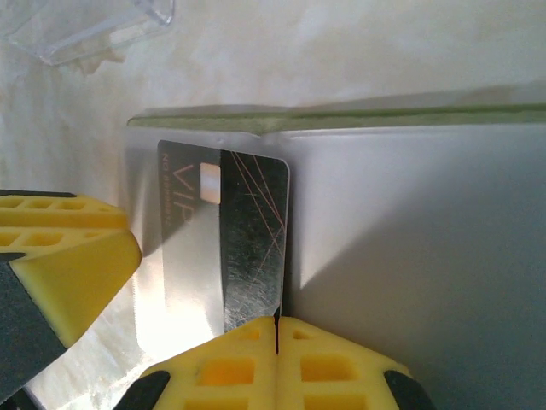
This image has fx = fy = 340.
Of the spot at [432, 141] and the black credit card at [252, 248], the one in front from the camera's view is the spot at [432, 141].
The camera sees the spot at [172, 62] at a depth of 0.118 metres.
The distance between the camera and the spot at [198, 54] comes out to 0.109 metres.
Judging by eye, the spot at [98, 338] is 0.197 metres from the camera.
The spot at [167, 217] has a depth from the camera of 0.121 metres.
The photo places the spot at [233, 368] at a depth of 0.072 metres.
